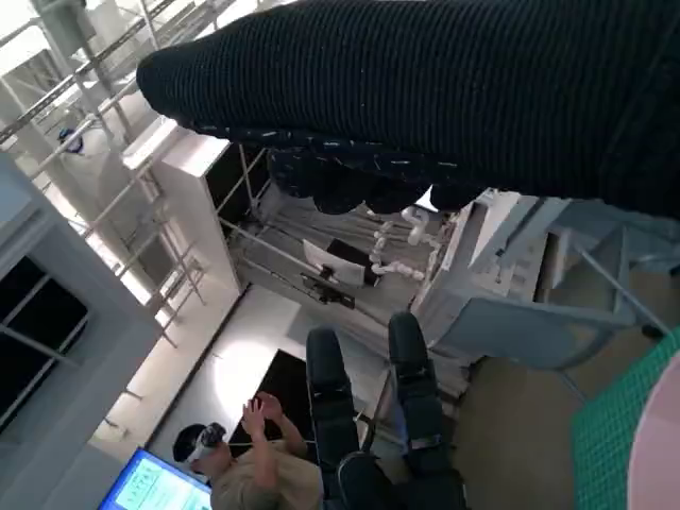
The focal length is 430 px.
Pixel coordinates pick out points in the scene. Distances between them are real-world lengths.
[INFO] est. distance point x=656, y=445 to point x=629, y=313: 98.3 cm
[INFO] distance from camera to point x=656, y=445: 26.9 cm
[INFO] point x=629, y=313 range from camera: 108.7 cm
